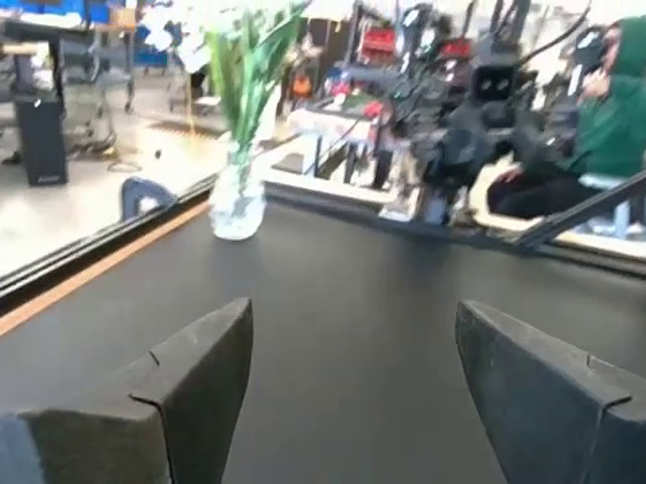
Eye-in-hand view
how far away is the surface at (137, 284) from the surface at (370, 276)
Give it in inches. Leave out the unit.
10.7

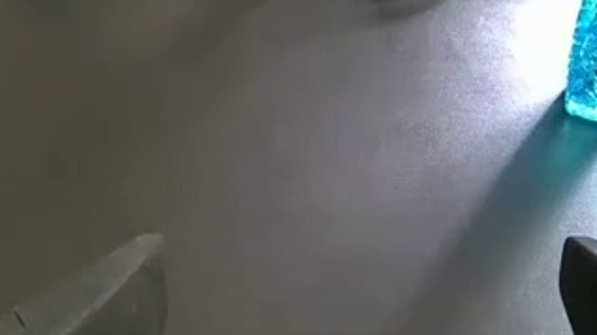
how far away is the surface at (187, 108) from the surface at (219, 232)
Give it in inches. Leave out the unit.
4.3

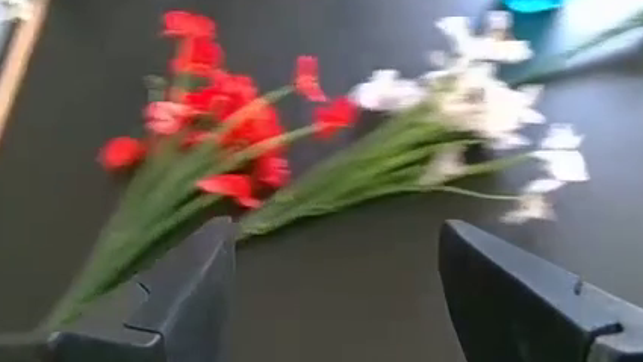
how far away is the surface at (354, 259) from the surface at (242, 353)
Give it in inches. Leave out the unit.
3.3

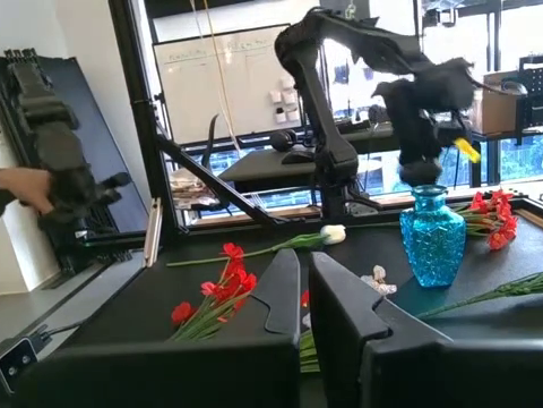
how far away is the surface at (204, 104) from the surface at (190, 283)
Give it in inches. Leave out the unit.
115.2

